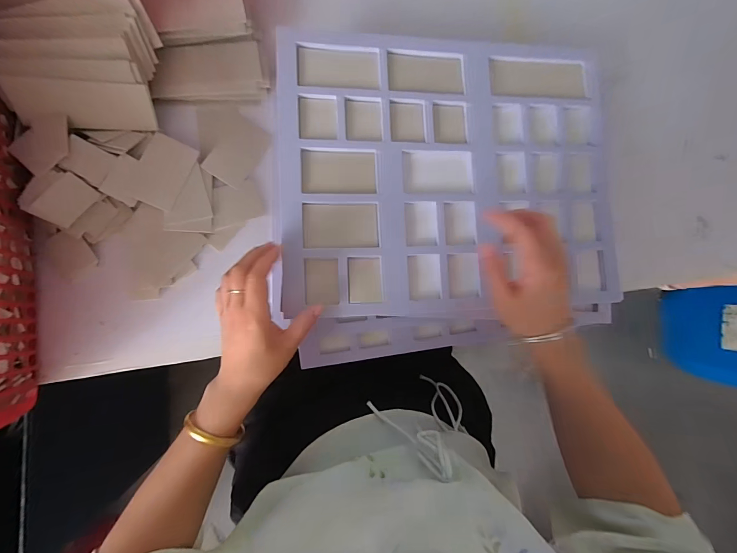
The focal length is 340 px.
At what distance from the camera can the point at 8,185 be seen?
14.66 inches

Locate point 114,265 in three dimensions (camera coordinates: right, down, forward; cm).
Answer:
(-31.9, -1.4, 42.4)

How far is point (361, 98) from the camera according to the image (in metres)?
0.415

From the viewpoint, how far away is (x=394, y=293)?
1.316ft

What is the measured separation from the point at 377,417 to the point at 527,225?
26.8 centimetres

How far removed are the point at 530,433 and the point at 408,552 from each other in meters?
0.371

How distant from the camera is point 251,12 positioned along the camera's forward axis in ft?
1.484

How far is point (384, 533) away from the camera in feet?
0.813

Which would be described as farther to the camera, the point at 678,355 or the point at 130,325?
the point at 678,355

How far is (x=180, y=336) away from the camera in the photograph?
43.5cm

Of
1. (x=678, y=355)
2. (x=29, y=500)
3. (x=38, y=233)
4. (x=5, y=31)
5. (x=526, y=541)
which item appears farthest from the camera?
(x=678, y=355)

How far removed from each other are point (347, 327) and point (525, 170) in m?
0.306

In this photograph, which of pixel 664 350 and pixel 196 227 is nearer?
pixel 196 227

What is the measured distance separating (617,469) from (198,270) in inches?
20.21

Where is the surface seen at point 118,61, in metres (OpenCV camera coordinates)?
(-0.278, -0.239, 0.377)

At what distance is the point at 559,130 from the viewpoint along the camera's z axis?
447mm

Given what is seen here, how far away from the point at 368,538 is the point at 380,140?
1.302 feet

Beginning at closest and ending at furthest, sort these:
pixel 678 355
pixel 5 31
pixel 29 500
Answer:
pixel 5 31
pixel 29 500
pixel 678 355

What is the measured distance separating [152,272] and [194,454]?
0.228 m

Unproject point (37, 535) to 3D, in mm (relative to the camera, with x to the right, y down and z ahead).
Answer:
(-570, 445, 584)

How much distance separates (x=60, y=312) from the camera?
413 mm

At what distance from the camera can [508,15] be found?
0.565 metres

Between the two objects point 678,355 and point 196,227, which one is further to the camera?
point 678,355
